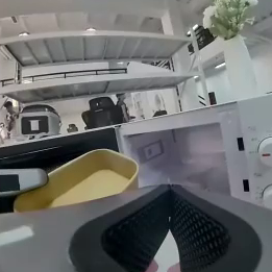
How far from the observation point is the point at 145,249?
8.9 centimetres

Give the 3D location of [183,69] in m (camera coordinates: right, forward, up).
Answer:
(0.618, 1.895, 0.888)

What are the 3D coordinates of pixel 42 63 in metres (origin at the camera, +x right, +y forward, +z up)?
(-1.115, 1.640, 0.776)

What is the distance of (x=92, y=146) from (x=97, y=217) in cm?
35.6

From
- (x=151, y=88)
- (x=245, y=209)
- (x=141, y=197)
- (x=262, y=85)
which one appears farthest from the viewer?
(x=262, y=85)

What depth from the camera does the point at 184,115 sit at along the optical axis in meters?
0.29

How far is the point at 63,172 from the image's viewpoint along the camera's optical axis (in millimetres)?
244

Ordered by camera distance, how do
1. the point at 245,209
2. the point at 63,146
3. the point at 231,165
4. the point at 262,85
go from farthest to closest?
the point at 262,85 > the point at 63,146 > the point at 231,165 > the point at 245,209

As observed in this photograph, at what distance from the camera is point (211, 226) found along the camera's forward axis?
67mm

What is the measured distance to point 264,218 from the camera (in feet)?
0.18

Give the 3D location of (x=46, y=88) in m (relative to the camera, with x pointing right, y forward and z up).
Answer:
(-0.730, 1.192, 0.357)

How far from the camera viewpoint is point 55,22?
2467mm

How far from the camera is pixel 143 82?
5.118ft

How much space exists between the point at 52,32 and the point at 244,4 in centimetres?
142.3

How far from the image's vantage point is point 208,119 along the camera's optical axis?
0.858ft

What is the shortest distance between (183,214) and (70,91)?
157.1 cm

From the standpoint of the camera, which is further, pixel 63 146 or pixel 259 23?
pixel 259 23

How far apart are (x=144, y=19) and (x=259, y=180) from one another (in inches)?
132.77

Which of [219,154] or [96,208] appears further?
[219,154]

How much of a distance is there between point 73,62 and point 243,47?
1880 mm

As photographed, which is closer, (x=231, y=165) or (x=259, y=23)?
(x=231, y=165)

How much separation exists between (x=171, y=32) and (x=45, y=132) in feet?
6.54

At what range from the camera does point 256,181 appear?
0.19 meters
